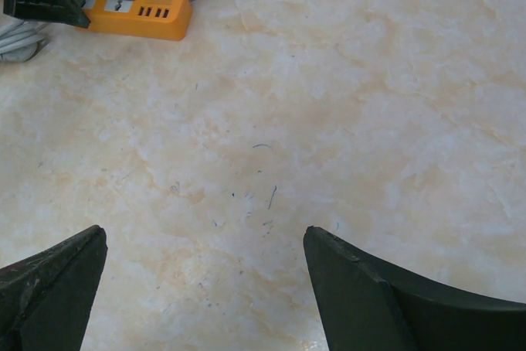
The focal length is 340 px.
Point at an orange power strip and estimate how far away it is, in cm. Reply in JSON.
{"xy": [146, 18], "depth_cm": 37.5}
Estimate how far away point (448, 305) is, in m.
0.063
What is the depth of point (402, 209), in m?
0.305
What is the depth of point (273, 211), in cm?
32.7
